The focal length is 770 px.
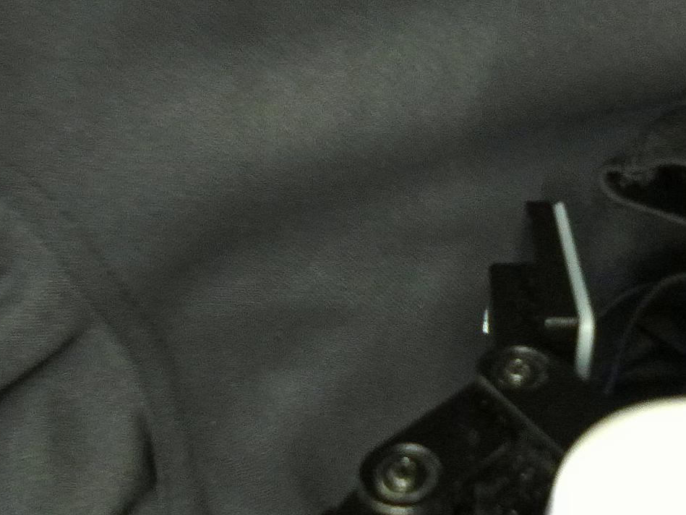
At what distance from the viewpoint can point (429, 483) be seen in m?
0.09

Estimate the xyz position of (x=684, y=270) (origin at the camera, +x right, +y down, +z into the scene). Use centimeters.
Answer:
(8.5, 0.4, 18.0)

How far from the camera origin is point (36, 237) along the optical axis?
175mm

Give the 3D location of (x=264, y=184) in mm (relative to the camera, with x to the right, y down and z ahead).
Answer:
(-16, -16, 170)

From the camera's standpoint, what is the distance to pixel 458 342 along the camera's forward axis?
0.20 metres

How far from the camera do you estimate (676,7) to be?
5.87 inches

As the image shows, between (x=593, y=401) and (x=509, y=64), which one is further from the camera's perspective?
(x=509, y=64)

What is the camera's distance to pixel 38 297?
18.4 centimetres

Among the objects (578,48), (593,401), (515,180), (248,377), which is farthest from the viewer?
(248,377)

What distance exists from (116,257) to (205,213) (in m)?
0.02

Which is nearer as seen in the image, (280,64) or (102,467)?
(280,64)

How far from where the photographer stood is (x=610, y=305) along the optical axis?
188 mm

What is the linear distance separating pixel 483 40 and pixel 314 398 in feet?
0.35

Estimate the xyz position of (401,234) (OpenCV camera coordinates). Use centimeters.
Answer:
(1.4, -0.5, 18.0)

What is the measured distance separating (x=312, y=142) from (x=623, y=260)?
83 mm

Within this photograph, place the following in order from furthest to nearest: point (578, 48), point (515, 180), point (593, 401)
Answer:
1. point (515, 180)
2. point (578, 48)
3. point (593, 401)

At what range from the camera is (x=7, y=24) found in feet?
0.49

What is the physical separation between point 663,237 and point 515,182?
1.60 inches

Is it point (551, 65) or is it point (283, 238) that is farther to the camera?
point (283, 238)

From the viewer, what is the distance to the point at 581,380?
0.322ft

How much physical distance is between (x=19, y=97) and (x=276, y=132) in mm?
49

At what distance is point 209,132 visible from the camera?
163mm

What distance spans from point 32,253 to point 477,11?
0.11 meters
